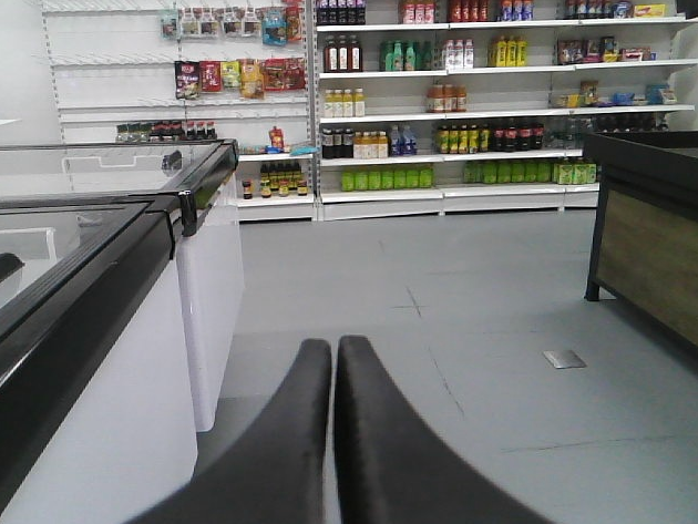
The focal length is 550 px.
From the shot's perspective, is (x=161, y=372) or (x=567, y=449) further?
(x=567, y=449)

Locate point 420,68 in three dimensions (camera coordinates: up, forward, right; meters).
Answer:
(1.377, 3.846, 0.506)

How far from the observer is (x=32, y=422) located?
413 millimetres

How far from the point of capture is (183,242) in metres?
0.983

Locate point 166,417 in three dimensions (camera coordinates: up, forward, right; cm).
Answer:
(-23.7, 84.9, -27.9)

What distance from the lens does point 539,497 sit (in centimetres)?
140.7

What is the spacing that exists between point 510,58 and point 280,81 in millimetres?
1651

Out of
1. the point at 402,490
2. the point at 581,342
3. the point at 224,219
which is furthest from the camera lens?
the point at 581,342

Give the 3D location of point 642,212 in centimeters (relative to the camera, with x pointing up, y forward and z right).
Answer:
(19.1, 210.9, 111.0)

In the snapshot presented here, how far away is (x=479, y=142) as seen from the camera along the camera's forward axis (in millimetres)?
4050

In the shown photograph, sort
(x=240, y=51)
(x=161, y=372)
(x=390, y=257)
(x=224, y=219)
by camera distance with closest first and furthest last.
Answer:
(x=161, y=372), (x=224, y=219), (x=390, y=257), (x=240, y=51)

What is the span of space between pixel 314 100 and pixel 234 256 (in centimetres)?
264.3

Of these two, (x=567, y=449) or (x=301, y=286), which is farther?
(x=301, y=286)

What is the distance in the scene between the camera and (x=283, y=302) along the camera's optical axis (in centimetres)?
257.4

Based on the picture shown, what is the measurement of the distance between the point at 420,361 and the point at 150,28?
10.239 ft

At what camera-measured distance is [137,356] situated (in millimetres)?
710

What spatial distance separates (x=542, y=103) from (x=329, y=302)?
2.674m

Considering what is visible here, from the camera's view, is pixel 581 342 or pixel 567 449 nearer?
pixel 567 449

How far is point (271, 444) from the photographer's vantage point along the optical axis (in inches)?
3.03

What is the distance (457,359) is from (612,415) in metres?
0.532

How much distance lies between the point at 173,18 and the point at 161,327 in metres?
3.562

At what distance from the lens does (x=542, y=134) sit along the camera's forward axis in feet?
13.365

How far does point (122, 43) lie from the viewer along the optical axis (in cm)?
379.1
